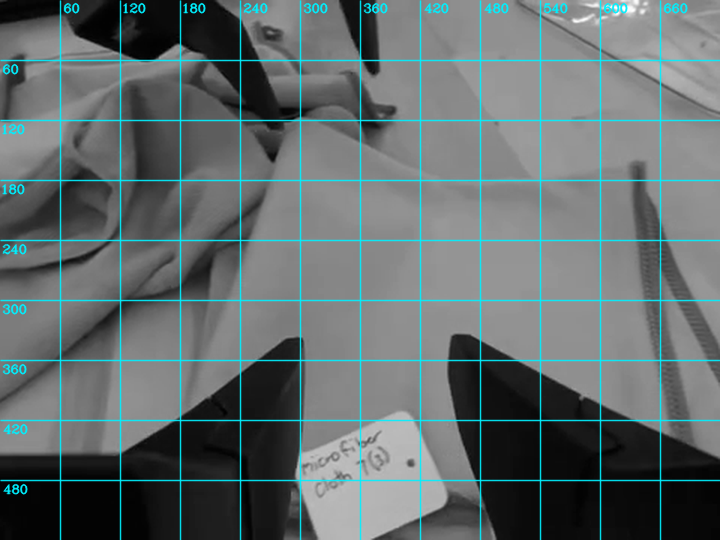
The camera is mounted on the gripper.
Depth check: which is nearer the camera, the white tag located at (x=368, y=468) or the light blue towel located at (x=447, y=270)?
The white tag.
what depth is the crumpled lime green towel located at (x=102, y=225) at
0.245 meters.
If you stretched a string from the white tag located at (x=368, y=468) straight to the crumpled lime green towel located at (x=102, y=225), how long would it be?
0.180 meters.
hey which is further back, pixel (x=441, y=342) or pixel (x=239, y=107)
Pixel (x=239, y=107).
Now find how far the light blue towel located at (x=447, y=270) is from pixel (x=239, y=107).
0.164 meters.
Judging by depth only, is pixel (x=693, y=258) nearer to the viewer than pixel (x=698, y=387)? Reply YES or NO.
NO.
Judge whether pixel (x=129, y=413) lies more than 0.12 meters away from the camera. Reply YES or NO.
YES.
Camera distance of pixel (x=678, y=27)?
0.384 meters.
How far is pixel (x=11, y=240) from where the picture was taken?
0.249 meters.
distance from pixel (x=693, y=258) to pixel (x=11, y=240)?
0.350 meters.
